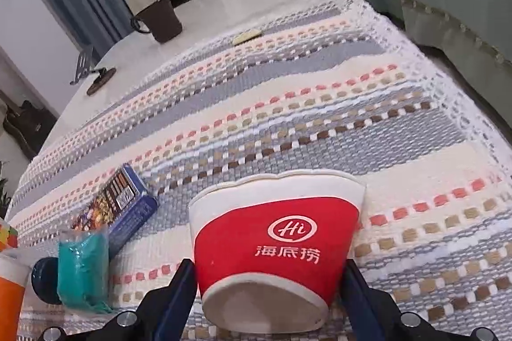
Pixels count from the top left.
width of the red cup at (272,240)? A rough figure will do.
The red cup at (272,240): about 7 cm.

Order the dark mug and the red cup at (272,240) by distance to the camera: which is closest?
Looks like the red cup.

